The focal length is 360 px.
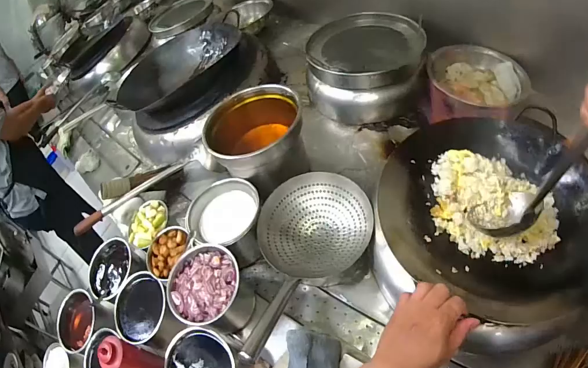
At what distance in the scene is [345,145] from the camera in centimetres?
96.1

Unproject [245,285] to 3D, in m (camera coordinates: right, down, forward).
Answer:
(-0.109, 0.205, 0.723)

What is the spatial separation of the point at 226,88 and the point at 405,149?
1.896ft

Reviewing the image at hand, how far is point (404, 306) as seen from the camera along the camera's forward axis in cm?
40.2

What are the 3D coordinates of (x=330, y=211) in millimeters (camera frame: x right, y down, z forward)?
(76, 57, 744)

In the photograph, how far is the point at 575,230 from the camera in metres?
0.517

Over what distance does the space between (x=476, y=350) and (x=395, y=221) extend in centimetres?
31.5

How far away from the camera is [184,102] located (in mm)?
998

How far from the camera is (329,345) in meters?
0.564

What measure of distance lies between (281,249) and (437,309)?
1.412ft

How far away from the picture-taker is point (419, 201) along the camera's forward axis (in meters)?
0.639

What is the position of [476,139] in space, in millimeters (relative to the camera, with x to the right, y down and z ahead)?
(375, -100, 672)

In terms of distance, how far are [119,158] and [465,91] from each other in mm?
1184

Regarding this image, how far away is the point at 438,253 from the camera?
0.584 meters

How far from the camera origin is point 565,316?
1.744 feet

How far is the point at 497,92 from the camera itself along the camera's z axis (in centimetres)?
87.5
